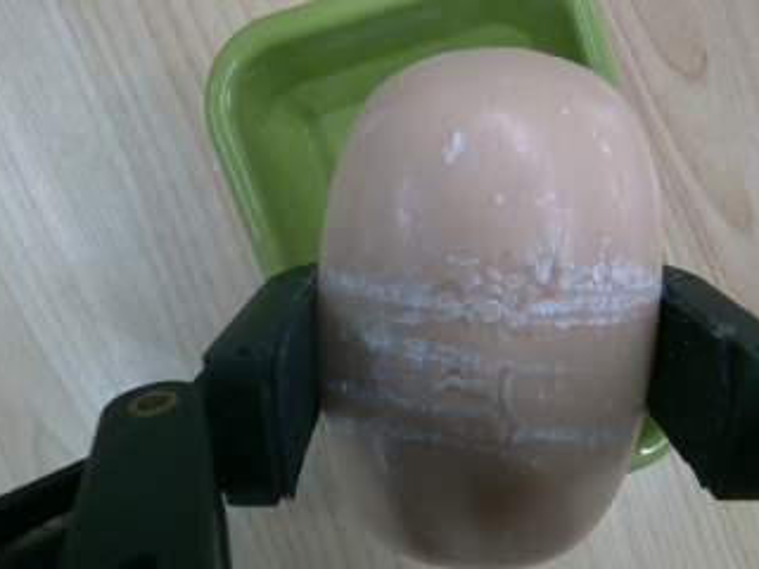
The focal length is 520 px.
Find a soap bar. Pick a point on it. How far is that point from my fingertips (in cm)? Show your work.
Where the fingertips would meet: at (490, 314), depth: about 11.2 cm
Soap bar: at (489, 257), depth: about 7.3 cm
Forward = object depth - fingertip depth = 7.3 - 11.2 = -3.9 cm
Right of the fingertips: about -0.3 cm
Down from the fingertips: about -1.0 cm
Distance = sqrt(forward^2 + right^2 + down^2) = sqrt((-3.9)^2 + (-0.3)^2 + (-1.0)^2) = 4.0 cm
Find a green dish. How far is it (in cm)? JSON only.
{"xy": [302, 65], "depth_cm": 12.4}
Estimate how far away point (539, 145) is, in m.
0.073
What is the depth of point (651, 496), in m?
0.168
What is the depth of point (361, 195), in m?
0.077
